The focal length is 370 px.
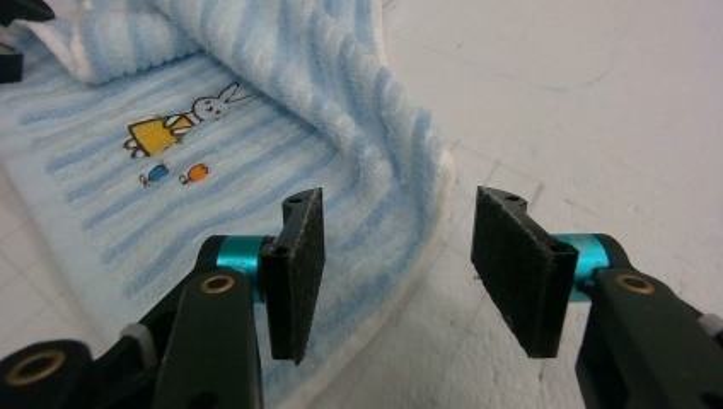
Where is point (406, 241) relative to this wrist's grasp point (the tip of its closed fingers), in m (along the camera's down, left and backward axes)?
(0.007, -0.008, -0.023)

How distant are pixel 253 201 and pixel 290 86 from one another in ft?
0.18

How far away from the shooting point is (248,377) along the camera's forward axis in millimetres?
47

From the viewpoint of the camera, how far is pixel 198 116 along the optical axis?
0.17 meters

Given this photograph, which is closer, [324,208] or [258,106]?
[324,208]

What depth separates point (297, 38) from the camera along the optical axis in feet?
0.55

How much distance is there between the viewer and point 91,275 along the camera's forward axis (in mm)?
128

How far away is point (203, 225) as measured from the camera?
13.9 centimetres

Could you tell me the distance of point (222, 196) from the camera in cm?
14.7

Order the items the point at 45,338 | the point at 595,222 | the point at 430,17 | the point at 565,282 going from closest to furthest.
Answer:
the point at 565,282, the point at 45,338, the point at 595,222, the point at 430,17

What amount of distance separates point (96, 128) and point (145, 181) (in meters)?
0.04

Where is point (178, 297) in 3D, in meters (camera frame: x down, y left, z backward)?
(0.017, 0.033, -0.068)

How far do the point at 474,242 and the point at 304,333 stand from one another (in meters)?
0.06

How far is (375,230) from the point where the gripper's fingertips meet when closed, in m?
0.03

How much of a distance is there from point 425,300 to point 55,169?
0.16 m

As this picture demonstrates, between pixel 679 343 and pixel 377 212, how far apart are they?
99 mm

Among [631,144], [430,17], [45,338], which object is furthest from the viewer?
[430,17]

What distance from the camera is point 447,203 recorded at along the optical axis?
0.464 feet

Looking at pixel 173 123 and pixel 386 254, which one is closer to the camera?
pixel 386 254

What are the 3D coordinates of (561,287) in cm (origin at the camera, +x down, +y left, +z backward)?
(1.6, -3.8, -6.9)

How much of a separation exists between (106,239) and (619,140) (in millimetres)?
215

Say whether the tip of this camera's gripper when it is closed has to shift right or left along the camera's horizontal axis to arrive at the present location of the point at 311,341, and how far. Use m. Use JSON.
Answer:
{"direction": "left", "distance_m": 0.024}

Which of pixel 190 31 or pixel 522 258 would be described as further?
pixel 190 31

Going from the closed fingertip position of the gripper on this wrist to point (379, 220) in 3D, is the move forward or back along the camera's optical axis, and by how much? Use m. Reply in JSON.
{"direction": "forward", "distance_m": 0.028}

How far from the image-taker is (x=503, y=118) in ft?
0.57

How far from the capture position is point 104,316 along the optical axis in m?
0.12

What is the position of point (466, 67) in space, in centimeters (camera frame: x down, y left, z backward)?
(-7.2, -5.6, -19.6)
